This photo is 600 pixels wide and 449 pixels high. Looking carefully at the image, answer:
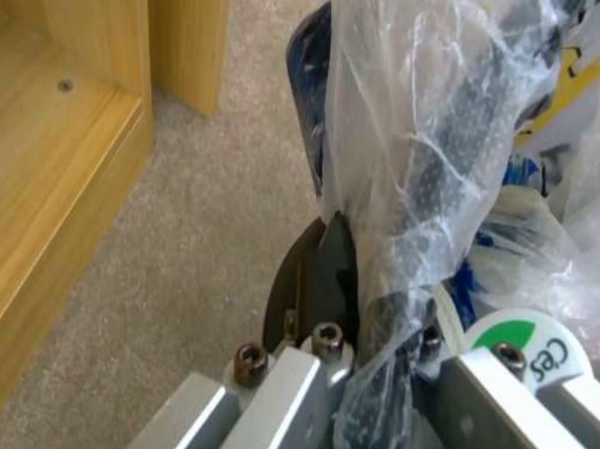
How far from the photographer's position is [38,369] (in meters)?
0.38

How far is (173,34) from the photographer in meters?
0.48

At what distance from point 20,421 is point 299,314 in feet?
1.23

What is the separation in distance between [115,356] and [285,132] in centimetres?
33.3

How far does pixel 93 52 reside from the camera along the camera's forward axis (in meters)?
0.40

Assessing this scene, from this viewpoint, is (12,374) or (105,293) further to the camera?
(105,293)

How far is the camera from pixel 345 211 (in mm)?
135

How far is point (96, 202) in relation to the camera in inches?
16.00

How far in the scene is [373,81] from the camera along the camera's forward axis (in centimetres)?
12.1

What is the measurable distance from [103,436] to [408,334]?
1.236 ft

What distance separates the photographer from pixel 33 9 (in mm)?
397

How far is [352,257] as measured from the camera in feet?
0.41

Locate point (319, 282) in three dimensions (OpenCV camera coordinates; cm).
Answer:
(0.6, 1.4, 12.3)

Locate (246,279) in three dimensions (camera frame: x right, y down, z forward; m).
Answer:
(-0.066, 0.052, 0.479)

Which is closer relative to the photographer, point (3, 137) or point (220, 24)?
point (3, 137)

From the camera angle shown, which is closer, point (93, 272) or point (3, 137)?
point (3, 137)

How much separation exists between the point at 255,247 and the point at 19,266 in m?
0.25

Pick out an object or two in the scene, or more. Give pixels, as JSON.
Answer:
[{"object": "crinkly plastic bag", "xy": [442, 134]}]
